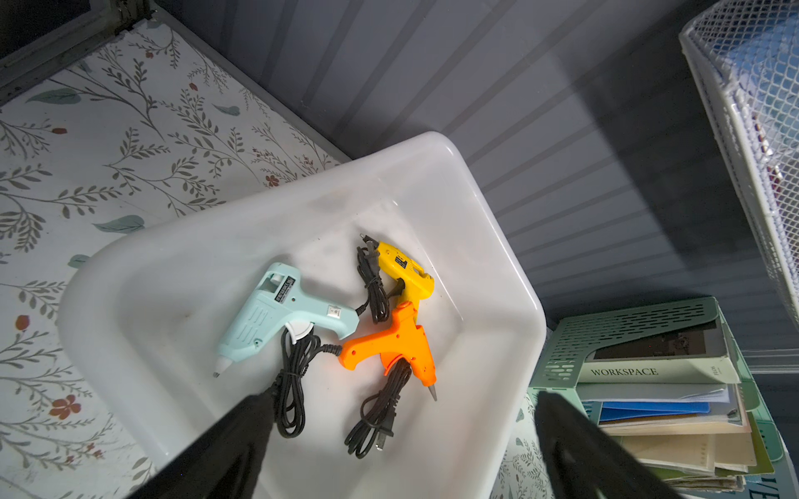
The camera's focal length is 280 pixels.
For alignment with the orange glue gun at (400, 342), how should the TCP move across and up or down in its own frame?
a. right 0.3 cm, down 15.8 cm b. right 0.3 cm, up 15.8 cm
a.
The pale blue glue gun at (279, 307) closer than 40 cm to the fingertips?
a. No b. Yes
b.
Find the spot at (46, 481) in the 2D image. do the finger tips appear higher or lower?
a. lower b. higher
b.
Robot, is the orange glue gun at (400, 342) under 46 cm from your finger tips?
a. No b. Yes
b.
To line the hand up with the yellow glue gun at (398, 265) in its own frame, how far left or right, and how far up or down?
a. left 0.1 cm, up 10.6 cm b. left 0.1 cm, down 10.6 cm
b.
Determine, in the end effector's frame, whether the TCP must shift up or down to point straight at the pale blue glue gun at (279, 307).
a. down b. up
a.
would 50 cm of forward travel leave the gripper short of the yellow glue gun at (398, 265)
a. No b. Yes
a.
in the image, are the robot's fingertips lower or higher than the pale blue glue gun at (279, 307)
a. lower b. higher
a.
